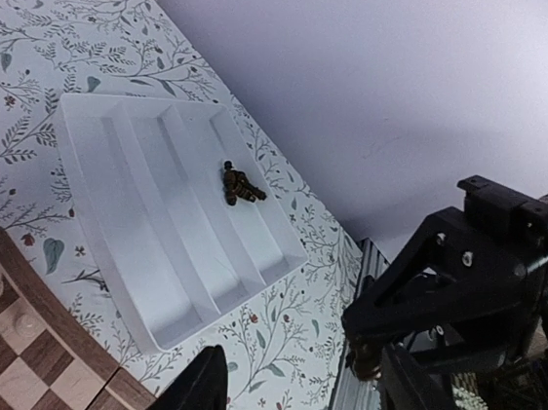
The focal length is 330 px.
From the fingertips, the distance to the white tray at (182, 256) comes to ten inches.
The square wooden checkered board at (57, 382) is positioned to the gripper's left.
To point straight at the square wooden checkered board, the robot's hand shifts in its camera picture down.
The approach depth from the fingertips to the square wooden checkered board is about one inch.
